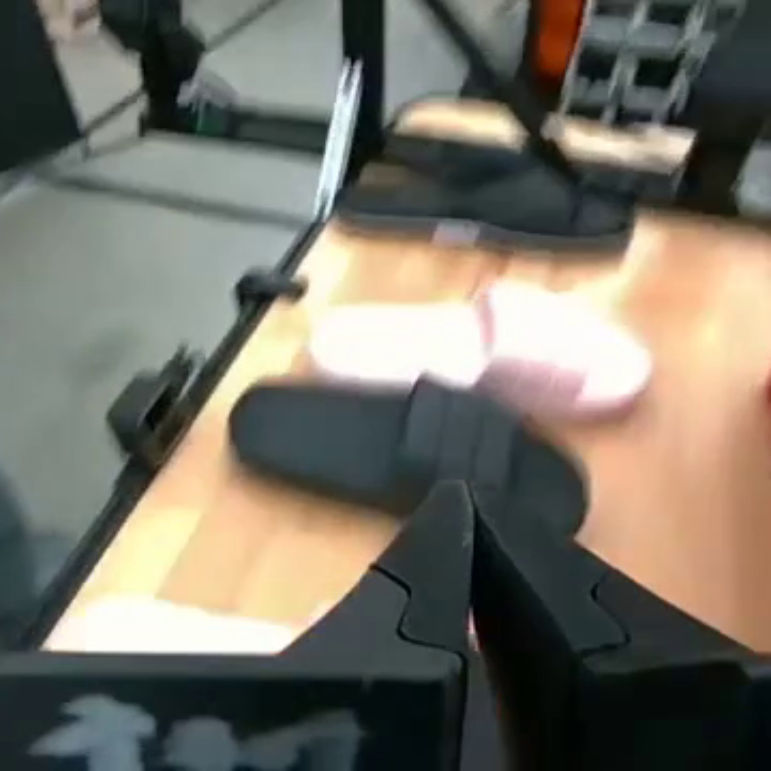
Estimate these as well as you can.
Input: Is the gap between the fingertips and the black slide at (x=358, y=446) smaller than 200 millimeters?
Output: no
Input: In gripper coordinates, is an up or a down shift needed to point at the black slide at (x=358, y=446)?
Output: down
